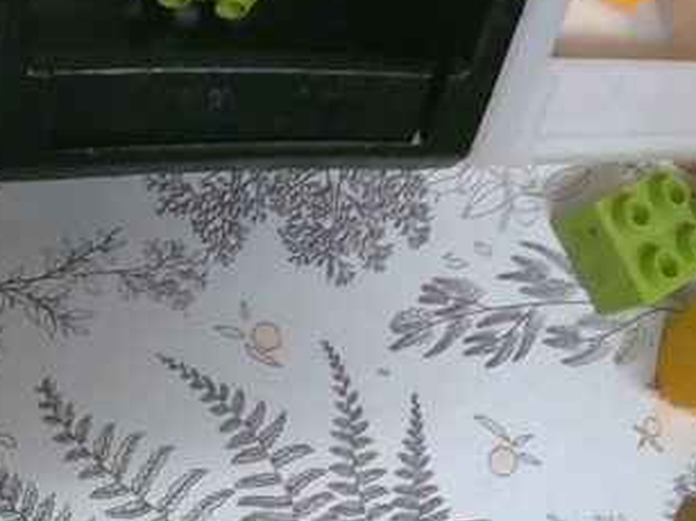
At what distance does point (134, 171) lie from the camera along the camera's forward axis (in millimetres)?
190

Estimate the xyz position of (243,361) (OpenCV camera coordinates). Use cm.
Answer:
(-2.6, 2.5, 21.9)

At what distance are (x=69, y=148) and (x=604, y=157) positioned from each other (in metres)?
0.144

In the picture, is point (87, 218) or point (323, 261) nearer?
point (87, 218)

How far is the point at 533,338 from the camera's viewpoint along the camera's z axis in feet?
0.852

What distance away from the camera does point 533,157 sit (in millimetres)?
235

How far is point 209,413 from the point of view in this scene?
0.696 ft

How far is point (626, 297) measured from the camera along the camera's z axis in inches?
10.28

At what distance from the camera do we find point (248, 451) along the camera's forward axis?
0.214m

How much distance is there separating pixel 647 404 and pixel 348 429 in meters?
0.096

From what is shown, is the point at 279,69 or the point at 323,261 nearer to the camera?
the point at 279,69

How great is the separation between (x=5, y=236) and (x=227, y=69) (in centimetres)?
6.7

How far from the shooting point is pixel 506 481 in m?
0.245

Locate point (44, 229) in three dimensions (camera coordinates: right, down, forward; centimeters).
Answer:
(-7.3, -0.7, 20.3)

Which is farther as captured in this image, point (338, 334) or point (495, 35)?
point (338, 334)

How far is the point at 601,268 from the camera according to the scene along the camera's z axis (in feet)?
0.866

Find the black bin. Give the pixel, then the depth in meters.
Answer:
(225, 107), 0.191 meters

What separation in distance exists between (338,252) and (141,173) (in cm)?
6.6
